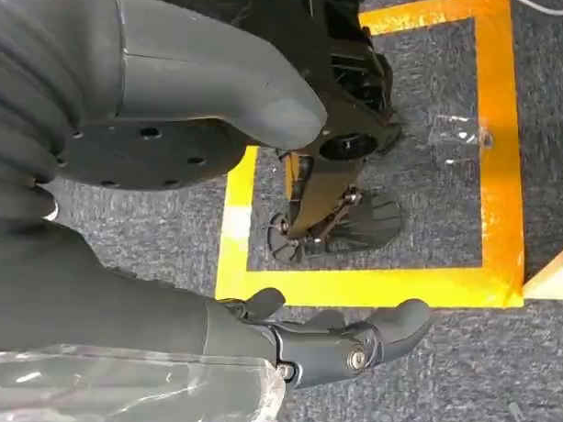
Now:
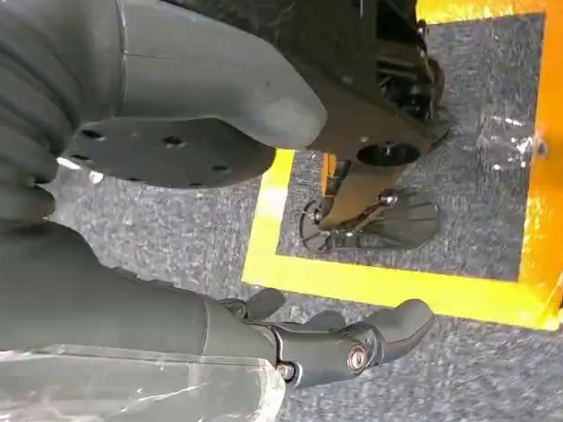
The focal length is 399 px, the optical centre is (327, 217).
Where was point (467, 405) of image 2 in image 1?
[450, 391]
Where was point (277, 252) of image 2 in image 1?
[248, 268]
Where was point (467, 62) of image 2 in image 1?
[410, 68]
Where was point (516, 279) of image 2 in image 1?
[480, 264]
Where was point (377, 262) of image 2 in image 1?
[347, 265]
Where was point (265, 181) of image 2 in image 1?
[229, 199]
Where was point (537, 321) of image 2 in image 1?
[504, 301]
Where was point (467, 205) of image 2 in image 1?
[427, 200]
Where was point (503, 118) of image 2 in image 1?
[449, 116]
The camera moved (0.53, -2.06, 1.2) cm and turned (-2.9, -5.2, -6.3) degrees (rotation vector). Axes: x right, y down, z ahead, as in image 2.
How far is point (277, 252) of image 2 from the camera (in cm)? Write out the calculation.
In image 1: (248, 268)
Lens distortion: small
Without the rotation = (248, 268) rotated by (2.9, 5.2, 6.3) degrees = (281, 240)
Disparity in y = 240 − 252 = -12 px
Pixels from centre = 240 − 217 = 23 px
Depth = (focal length × move down − pixels from centre × move ahead) ÷ disparity = (399 × (-2.06) − 23 × 1.2) ÷ (-12) = (-821.94 − 27.6) ÷ (-12) = -849.54 ÷ (-12) = 70.8 cm
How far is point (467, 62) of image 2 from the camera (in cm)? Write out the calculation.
In image 1: (410, 68)
Lens distortion: small
Without the rotation = (410, 68) rotated by (2.9, 5.2, 6.3) degrees = (469, 53)
Disparity in y = 53 − 62 = -9 px, too small to triangulate
Depth ≈ 67.2 cm
